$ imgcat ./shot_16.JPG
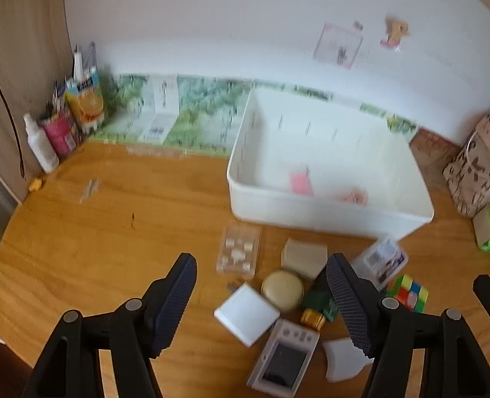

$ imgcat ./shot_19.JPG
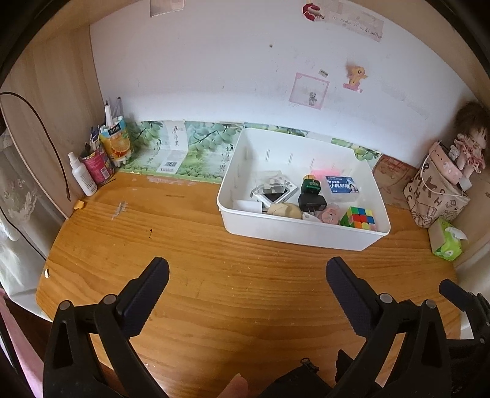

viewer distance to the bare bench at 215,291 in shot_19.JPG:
27.2 centimeters
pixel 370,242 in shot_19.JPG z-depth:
28.3 centimeters
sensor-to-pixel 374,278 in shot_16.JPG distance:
25.8 centimeters
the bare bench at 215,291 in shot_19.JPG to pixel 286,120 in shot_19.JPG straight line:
36.6 centimeters
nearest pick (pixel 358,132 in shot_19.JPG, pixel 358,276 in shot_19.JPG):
pixel 358,276 in shot_19.JPG
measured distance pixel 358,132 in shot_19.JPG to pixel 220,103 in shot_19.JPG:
32.2 centimeters
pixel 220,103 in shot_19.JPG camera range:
36.9 centimeters
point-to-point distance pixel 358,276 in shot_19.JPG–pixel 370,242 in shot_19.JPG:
6.8 centimeters
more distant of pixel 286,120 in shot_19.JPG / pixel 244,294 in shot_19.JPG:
pixel 286,120 in shot_19.JPG
